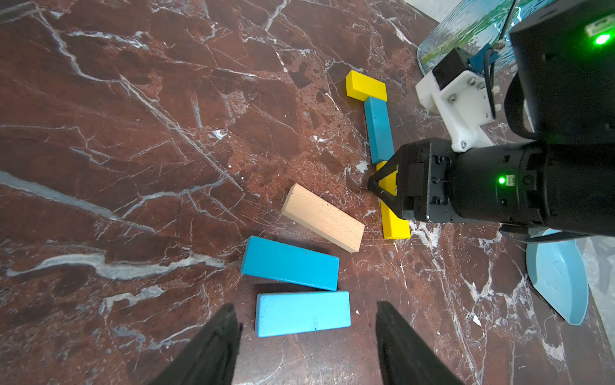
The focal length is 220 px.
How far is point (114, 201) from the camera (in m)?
0.165
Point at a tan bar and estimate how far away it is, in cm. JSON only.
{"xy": [323, 217], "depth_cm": 21.9}
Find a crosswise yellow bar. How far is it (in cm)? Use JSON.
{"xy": [366, 86], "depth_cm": 30.0}
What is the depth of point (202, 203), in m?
0.190
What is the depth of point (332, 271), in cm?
20.6
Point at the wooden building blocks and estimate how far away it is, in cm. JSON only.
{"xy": [289, 263], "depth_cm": 19.2}
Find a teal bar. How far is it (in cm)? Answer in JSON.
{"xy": [379, 130], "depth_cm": 28.8}
